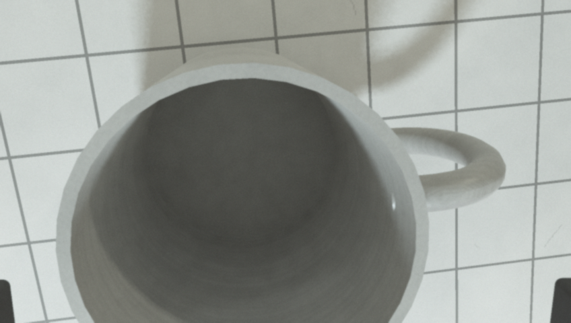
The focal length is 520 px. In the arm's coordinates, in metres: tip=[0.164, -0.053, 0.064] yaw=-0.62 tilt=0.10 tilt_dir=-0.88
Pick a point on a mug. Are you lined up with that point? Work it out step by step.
Mug: pixel (256, 201)
Going straight down, the gripper lands at: (257, 162)
Gap right in the picture ≈ 0.000 m
Gap up in the picture ≈ -0.017 m
Picture right, in the arm's axes = (cos(yaw), sin(yaw)) = (cos(-0.62), sin(-0.62)) = (0.814, -0.581)
Picture up, in the arm's axes = (-sin(yaw), cos(yaw)) = (0.581, 0.814)
Move = gap right · picture right + gap up · picture up = 0.000 · (0.814, -0.581) + (-0.017) · (0.581, 0.814) = (-0.010, -0.014) m
Target = tip + move = (0.164, -0.053) + (-0.010, -0.014) = (0.154, -0.067) m
Distance to move = √((-0.010)² + (-0.014)²) = 0.017 m
Lined up (within 0.02 m)? 0.017 < 0.02, so yes
